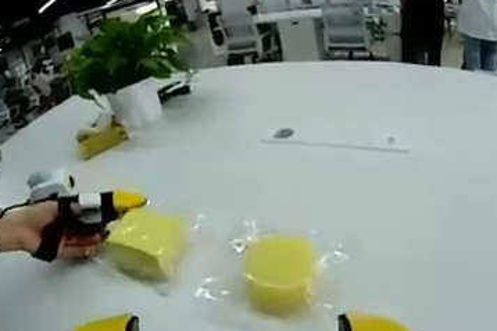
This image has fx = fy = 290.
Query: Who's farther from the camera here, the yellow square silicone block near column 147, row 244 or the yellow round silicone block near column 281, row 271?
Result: The yellow square silicone block
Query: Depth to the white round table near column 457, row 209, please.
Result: 31.8 centimeters
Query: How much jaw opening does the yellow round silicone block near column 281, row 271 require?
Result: 7.1 centimeters
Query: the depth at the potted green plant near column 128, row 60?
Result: 66.7 centimeters
